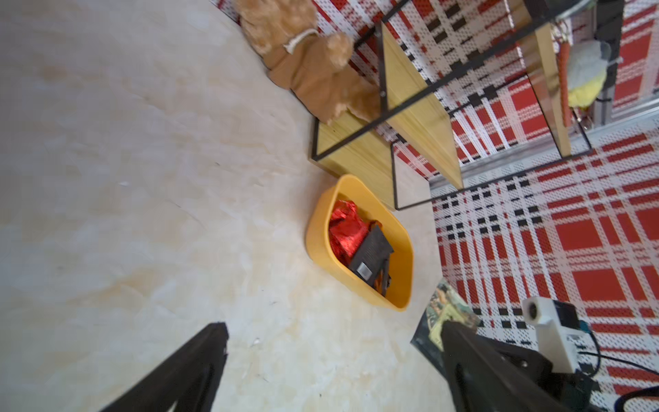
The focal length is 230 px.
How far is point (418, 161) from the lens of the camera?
79.9cm

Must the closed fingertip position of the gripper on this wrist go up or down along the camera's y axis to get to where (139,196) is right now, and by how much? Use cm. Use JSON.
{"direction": "up", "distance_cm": 5.8}

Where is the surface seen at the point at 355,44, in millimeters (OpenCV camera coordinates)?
(47, -299, 461)

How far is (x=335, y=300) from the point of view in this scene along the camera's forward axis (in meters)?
0.40

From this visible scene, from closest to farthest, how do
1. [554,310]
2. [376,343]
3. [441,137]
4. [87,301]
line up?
[87,301] < [554,310] < [376,343] < [441,137]

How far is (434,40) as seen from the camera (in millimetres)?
463

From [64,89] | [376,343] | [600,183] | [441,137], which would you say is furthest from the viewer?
[600,183]

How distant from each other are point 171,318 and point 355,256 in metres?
0.24

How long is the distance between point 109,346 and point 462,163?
92.5 centimetres

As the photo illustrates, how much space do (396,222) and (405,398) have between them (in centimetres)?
32.8

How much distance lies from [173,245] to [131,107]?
0.498ft

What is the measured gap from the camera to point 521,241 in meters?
0.67

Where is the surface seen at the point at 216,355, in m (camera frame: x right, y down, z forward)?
(-0.047, 0.058, 0.094)

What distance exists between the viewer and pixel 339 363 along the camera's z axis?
370mm

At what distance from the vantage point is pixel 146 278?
0.756ft

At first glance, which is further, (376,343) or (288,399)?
(376,343)

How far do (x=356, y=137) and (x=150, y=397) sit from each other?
0.35 m

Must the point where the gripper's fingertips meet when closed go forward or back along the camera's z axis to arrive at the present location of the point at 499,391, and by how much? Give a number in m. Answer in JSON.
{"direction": "back", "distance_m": 0.031}

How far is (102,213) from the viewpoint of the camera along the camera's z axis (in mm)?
219

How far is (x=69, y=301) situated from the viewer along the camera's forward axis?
7.57 inches

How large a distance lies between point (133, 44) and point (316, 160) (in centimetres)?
27.7

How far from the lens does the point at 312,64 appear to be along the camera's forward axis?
0.37m

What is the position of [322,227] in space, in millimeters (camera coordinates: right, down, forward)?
(-13, 31, 332)

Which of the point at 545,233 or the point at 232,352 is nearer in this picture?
the point at 232,352

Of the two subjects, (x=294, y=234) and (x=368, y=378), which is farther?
(x=368, y=378)

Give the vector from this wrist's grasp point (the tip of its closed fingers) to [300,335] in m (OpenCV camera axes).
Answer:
(-0.045, 0.128, 0.239)

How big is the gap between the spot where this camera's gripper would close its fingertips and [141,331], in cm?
22.7
